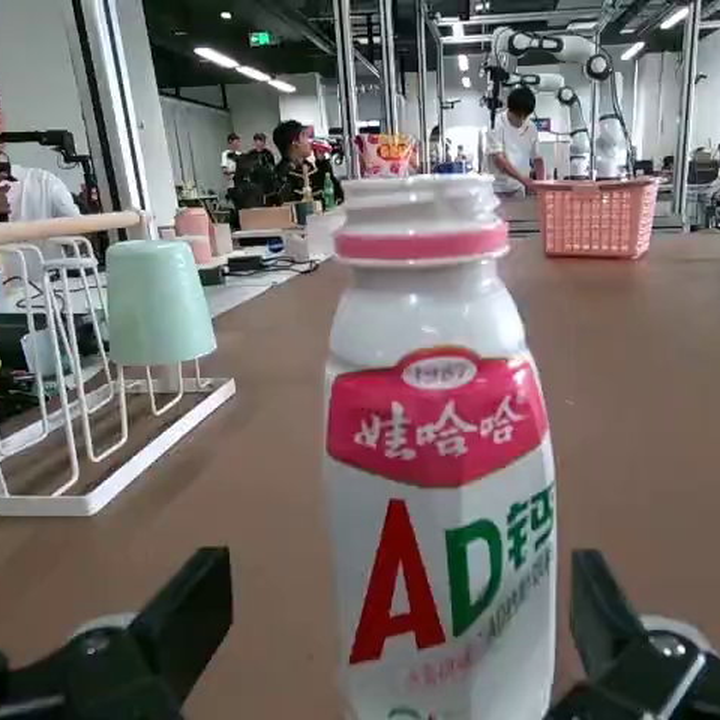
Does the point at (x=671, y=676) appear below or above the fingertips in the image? below
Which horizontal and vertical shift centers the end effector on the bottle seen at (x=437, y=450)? 0.009 meters to the right, 0.037 meters up
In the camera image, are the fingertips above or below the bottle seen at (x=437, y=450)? below
